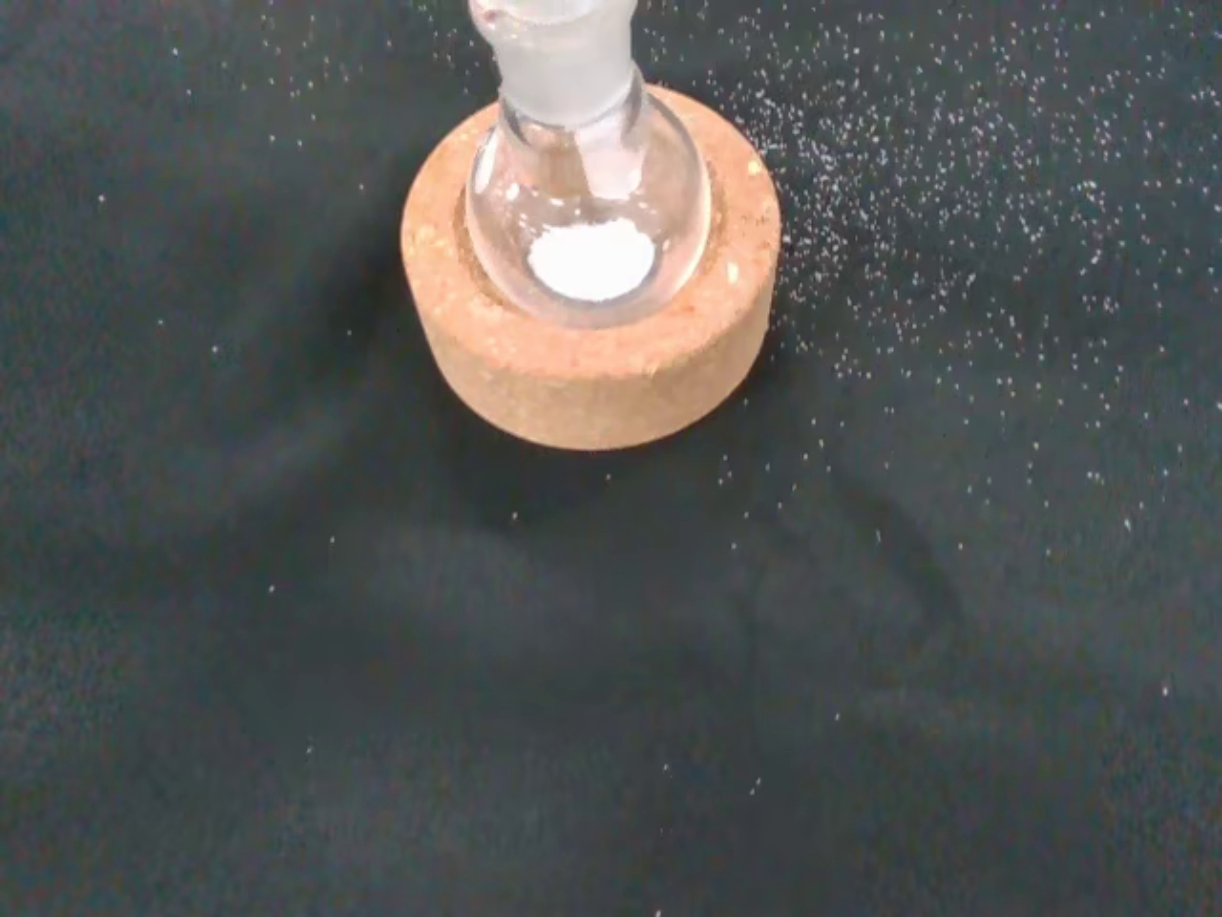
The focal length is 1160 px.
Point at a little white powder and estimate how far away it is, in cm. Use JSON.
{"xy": [592, 262], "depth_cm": 22.9}
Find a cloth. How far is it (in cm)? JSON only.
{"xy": [854, 648], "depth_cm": 22.7}
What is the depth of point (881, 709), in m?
0.221
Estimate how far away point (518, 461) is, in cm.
24.7
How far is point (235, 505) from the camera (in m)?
0.245
